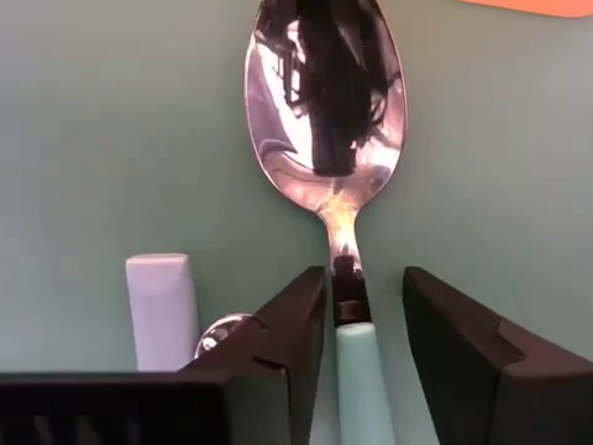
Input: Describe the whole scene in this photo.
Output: A shiny metal spoon with a pale teal handle lies on a plain grey-green surface, with the dark jaws of a gripper on either side of it. To the left are a pale lavender object and part of a small shiny metal object. A bit of something orange shows in the top right corner.
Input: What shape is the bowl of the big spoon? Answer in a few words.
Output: A rounded oval
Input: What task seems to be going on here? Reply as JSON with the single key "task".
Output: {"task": "picking up a spoon with a gripper"}
Input: Does the camera see point [253, 347] from a shorter distance than point [299, 51]? Yes or no?
Output: yes
Input: Tell me the distance from the camera to the teal-handled spoon @ [326, 92].
Output: Measured from the camera, the teal-handled spoon @ [326, 92] is 9.3 centimetres away.
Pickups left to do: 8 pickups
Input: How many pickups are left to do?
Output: There are 8 pickups left to do.
Input: how far is it the teal-handled spoon @ [326, 92] to point [74, 124]
Output: Measured point to point, the teal-handled spoon @ [326, 92] and point [74, 124] are 6.0 centimetres apart.
